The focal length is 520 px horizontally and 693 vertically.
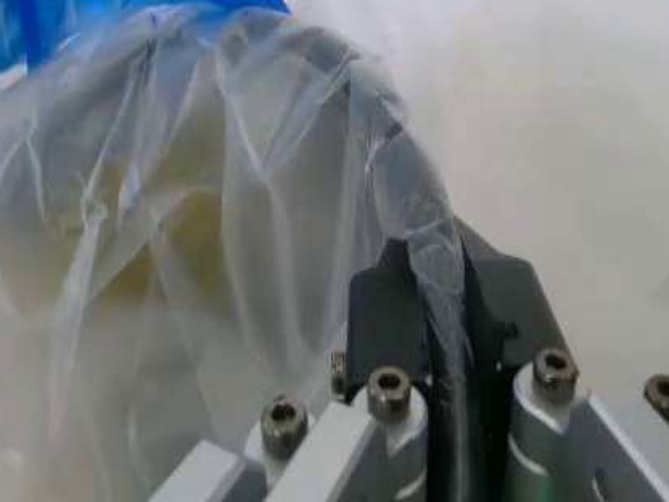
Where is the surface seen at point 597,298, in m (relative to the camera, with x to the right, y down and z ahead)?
(0.220, 0.030, 0.416)

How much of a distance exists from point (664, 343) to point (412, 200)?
0.443 metres

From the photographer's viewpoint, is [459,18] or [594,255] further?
[594,255]

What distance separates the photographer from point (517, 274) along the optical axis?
3.89 inches

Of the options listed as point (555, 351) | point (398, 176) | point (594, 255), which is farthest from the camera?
point (594, 255)

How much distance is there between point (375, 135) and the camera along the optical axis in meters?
0.109

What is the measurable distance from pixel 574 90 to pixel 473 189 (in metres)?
0.086

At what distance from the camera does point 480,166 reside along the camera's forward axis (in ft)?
1.207

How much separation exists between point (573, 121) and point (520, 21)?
0.231 ft

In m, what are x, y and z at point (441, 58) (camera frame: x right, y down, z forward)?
(0.071, -0.095, 0.339)

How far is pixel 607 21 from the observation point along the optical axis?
33.3 cm

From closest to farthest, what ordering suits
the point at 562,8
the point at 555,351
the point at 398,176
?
the point at 555,351 → the point at 398,176 → the point at 562,8

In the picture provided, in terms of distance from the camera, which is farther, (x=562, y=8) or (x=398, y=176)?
(x=562, y=8)

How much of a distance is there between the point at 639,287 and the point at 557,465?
403 millimetres

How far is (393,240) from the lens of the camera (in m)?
0.107

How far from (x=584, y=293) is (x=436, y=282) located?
0.366 m

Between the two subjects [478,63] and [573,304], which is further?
[573,304]

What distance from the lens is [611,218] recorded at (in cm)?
38.9

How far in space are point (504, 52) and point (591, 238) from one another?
0.140 metres

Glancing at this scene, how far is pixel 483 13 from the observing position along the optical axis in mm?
329

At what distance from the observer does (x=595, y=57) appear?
34.2 cm

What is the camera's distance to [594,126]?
14.18 inches

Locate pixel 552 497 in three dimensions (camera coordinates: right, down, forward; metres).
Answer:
(0.034, 0.029, 0.079)
